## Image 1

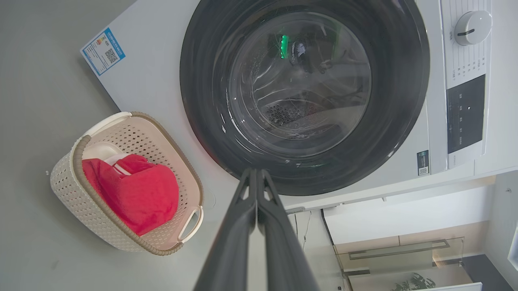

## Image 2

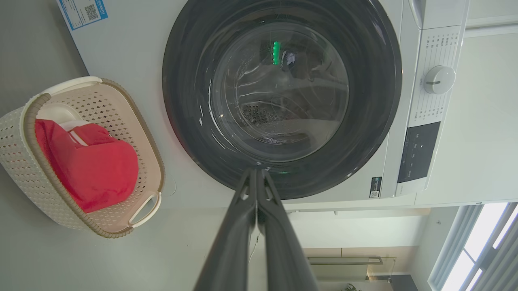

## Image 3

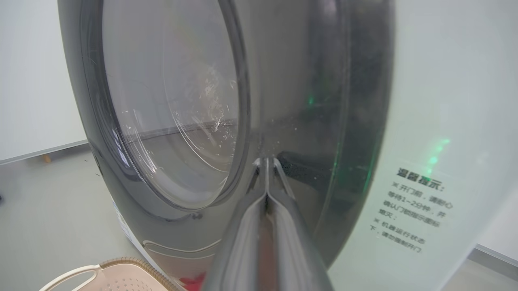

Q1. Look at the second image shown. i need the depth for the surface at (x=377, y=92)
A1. 15.0 in

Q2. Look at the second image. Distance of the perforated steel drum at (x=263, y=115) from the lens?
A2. 18.8 in

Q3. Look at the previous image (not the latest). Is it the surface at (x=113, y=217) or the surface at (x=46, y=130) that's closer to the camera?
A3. The surface at (x=46, y=130)

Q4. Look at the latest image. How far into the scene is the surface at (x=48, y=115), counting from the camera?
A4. 30.9 in

